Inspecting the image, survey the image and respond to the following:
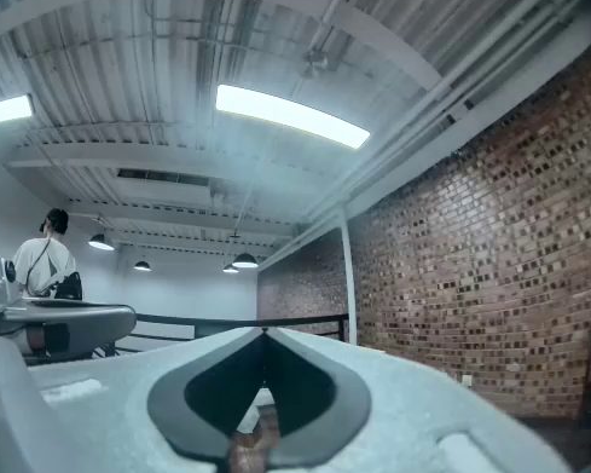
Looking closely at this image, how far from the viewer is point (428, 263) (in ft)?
5.587

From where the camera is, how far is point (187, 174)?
2.240 metres

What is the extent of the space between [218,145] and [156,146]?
81.5 centimetres

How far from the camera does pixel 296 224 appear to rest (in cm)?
460.2

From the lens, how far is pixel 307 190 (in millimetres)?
2635

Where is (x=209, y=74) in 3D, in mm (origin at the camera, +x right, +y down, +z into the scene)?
(-709, -1469, 1191)

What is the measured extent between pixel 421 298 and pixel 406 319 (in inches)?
11.77

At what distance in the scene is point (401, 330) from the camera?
1.815 meters

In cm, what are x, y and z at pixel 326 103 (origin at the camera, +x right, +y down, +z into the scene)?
(36.3, -136.1, 165.3)

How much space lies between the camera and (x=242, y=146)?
82.82 inches

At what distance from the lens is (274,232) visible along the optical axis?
429.6 cm

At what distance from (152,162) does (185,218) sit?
1.903m

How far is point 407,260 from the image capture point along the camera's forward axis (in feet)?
6.315

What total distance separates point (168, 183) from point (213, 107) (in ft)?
4.028

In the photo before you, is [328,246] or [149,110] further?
[328,246]

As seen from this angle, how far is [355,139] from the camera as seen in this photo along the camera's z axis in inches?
55.96

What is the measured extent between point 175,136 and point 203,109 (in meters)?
0.556

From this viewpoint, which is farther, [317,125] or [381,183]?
[381,183]

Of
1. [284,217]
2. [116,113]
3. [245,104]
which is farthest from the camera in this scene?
[284,217]

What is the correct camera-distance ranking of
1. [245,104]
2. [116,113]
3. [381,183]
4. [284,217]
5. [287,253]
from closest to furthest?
[245,104]
[116,113]
[381,183]
[284,217]
[287,253]

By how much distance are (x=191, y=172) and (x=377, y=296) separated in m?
2.832

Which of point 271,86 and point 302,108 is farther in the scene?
point 271,86

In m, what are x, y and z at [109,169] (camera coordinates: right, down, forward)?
(-2.909, -1.090, 1.902)
